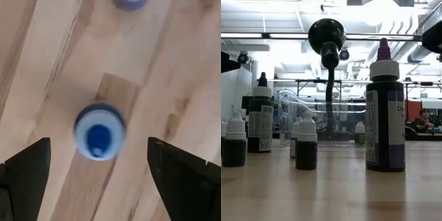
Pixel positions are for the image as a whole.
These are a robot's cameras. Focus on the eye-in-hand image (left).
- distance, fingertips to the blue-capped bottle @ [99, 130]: 0.8 centimetres
